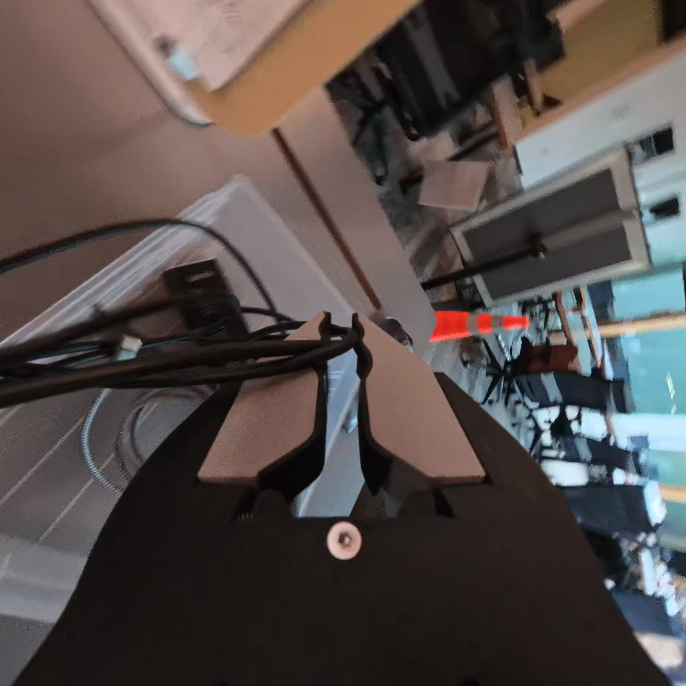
how much behind the small silvery plug seen at (128, 349) is the black hub seen at (202, 297)
[centimeters]
7.5

how much behind the spot at (672, 570) is the spot at (648, 200)
[centimeters]
75.6

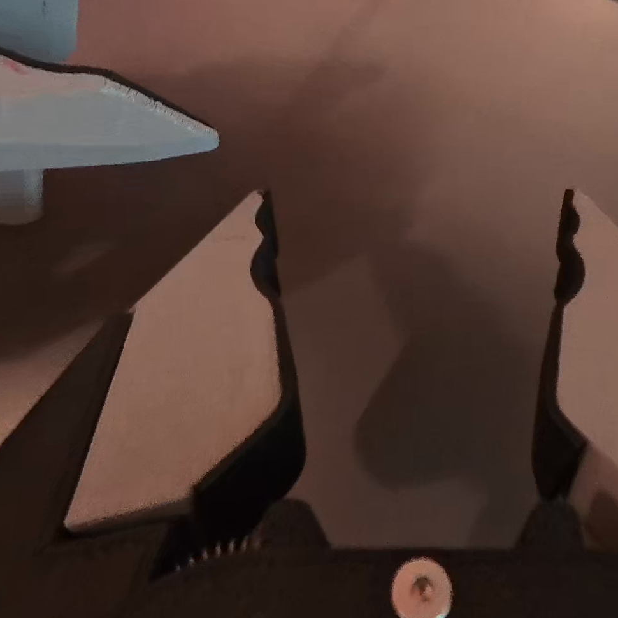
how much behind the spot at (617, 295) is the spot at (383, 168)
[centimeters]
10.1

